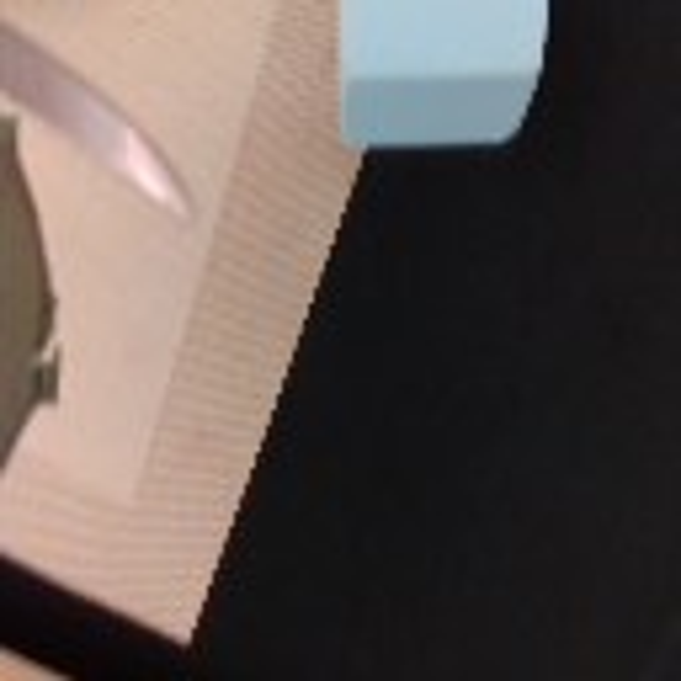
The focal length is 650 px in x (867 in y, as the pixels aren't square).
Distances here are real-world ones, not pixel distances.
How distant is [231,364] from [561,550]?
14.4 cm

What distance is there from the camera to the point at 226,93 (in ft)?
0.71

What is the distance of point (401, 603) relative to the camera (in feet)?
0.94

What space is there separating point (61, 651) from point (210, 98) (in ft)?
0.72

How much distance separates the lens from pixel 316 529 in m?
0.28

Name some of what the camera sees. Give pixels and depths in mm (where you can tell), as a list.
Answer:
- milk carton (444, 66): 155 mm
- plate (23, 321)

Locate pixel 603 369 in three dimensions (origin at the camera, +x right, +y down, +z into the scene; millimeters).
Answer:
(96, 6, 237)

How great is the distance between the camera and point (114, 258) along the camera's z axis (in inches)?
9.71

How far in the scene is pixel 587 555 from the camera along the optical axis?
26.4 cm

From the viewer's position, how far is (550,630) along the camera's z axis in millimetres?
279

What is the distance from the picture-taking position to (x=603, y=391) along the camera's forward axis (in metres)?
0.24

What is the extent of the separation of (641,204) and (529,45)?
0.09 m

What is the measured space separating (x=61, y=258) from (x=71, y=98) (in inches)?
1.83

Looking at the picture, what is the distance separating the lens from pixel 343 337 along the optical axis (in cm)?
24.6

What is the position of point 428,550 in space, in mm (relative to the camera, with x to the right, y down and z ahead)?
(37, 64, 274)
